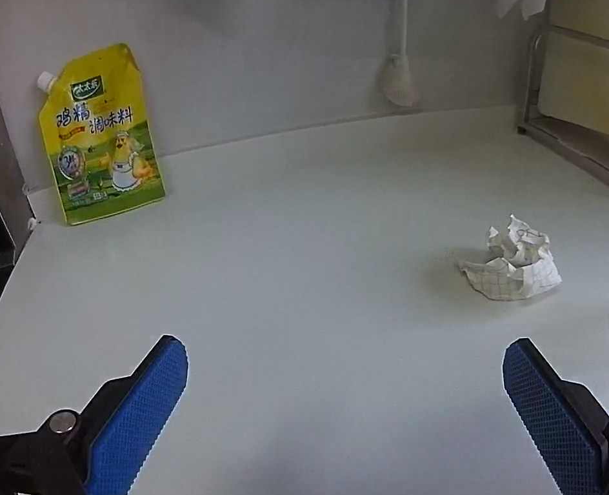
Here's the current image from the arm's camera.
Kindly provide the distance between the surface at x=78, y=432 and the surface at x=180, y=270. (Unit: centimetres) 25.1 centimetres
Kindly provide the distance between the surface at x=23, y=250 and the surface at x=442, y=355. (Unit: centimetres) 42.3 centimetres
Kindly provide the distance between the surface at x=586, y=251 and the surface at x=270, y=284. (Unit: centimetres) 26.6 centimetres
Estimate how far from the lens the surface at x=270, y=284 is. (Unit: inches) 11.4 inches
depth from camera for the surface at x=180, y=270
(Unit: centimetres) 31.3 centimetres
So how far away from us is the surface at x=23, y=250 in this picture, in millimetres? 359 millimetres
